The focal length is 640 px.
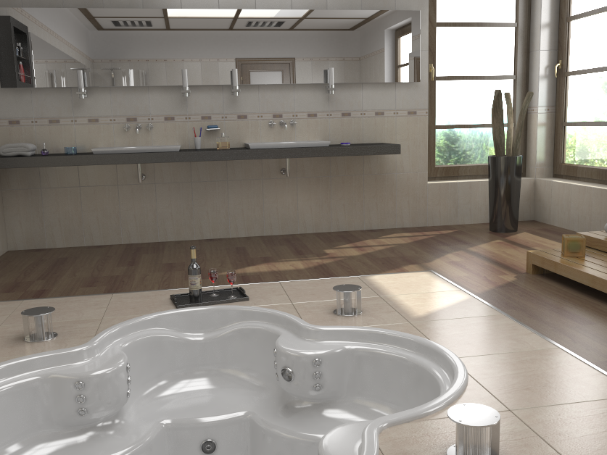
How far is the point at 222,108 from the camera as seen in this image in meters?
5.45

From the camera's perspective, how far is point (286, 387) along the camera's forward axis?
2983 mm

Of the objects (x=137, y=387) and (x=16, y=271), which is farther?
(x=16, y=271)

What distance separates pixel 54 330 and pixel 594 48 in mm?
4733

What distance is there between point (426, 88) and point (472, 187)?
3.34 ft

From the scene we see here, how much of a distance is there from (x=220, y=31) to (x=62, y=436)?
3.55 metres

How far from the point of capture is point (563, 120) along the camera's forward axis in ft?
19.3

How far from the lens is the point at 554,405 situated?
2.18m

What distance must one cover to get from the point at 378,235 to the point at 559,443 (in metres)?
3.69

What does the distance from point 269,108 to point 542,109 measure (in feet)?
8.38

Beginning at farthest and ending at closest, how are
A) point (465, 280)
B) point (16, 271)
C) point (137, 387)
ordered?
point (16, 271), point (465, 280), point (137, 387)

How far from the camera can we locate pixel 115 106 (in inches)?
209

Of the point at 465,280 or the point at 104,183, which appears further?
the point at 104,183

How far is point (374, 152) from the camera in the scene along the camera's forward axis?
206 inches

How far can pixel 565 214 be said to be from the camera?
5599 millimetres

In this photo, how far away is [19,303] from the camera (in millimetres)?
3676

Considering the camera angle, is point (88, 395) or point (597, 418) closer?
point (597, 418)

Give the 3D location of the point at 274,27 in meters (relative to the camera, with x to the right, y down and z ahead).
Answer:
(-0.24, -1.65, 5.34)

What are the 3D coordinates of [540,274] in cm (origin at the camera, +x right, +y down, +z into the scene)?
(148, 30, 399)

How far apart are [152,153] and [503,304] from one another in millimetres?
2861

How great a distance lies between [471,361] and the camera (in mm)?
2599

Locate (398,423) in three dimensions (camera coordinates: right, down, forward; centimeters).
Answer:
(31, 64, 207)

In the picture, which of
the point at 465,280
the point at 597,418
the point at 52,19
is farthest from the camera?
the point at 52,19
